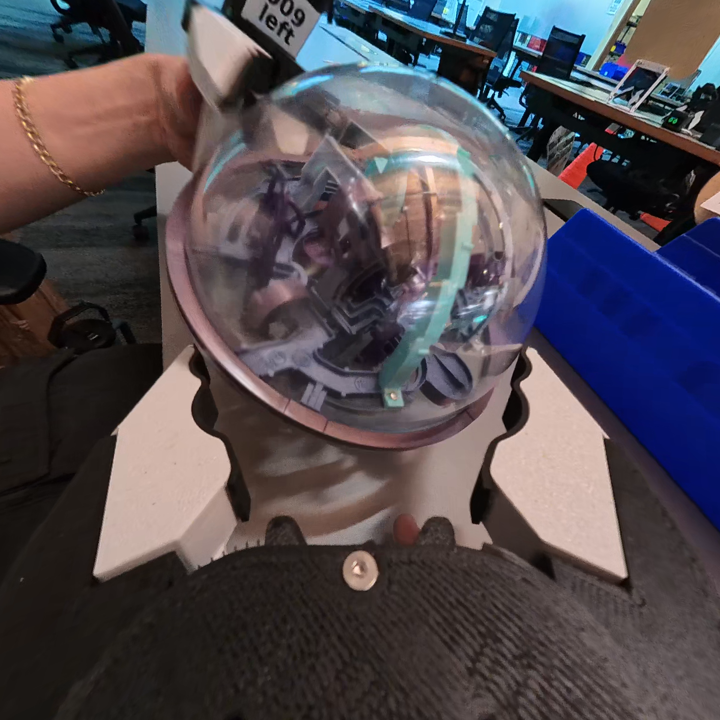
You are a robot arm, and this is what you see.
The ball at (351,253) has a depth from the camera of nine centimetres.
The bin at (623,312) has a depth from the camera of twenty-two centimetres.
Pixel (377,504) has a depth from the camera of sixteen centimetres.
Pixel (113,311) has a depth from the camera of one hundred seven centimetres.
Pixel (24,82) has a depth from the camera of twenty-one centimetres.
